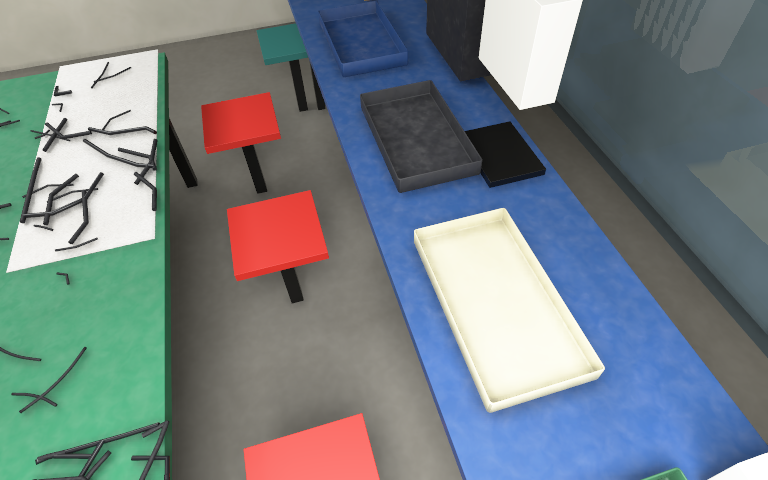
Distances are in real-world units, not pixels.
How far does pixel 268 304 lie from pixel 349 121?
94.8cm

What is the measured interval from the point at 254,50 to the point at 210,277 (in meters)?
2.193

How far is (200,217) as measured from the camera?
2707 millimetres

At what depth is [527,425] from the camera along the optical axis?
1.220m

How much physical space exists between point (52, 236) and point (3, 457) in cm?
73.0

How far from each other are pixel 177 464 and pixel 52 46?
347.4cm

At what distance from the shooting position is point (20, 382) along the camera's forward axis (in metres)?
1.312

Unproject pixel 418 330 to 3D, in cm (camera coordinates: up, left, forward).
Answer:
(-26.1, -9.9, 140.1)

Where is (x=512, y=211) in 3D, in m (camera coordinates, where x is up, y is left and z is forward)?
(0.098, -0.444, 1.681)

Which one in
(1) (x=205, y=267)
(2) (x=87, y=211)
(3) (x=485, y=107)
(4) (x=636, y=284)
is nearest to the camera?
(4) (x=636, y=284)

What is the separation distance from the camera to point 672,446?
1.176 m

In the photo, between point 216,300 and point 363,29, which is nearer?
point 216,300

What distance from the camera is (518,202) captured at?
1707 mm

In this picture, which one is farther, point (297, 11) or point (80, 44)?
point (80, 44)

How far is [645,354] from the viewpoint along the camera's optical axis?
4.359ft

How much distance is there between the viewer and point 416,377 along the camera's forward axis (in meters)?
2.066

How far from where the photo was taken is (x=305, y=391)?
204.5 cm

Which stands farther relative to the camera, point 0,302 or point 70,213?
point 70,213

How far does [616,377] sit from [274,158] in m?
2.314

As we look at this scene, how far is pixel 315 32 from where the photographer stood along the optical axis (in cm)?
252.8

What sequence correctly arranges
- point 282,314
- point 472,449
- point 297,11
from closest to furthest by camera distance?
1. point 472,449
2. point 282,314
3. point 297,11

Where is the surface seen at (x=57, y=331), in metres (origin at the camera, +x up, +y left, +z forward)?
(-0.265, 0.945, 1.409)

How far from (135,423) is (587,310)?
49.78 inches
